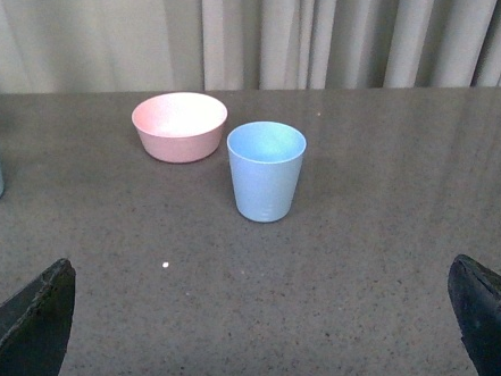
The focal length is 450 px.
Question: check: width of the cup @ x=266, y=150 < 0.096 meters?
(a) No (b) Yes
Answer: (b)

Question: How much jaw opening does the pink bowl require?
(a) 0.114 meters (b) 0.075 meters
Answer: (a)

Question: Please tell me how long the cup @ x=266, y=150 is.
(a) 0.105 meters (b) 0.206 meters
Answer: (a)

Question: Camera-wise, the pink bowl or the cup @ x=266, y=150, which is closer?
(a) the pink bowl (b) the cup
Answer: (b)

